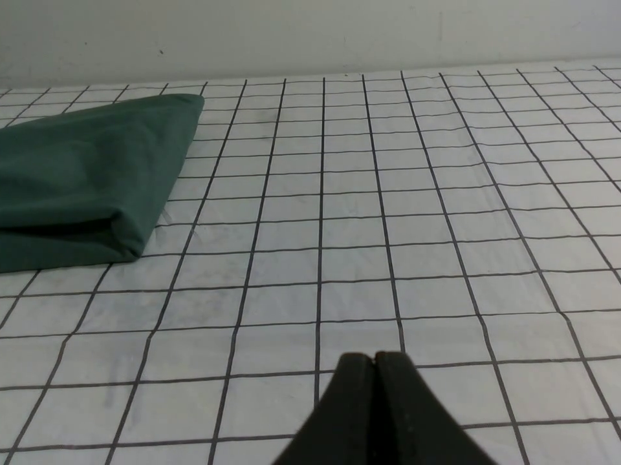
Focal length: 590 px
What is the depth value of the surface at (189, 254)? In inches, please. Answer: 16.6 inches
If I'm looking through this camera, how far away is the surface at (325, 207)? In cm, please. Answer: 46.7 centimeters
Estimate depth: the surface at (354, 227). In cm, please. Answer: 44.0 centimeters
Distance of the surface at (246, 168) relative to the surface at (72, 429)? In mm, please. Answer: 289 millimeters
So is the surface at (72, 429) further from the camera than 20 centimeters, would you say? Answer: yes
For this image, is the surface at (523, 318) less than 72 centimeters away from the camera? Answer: yes
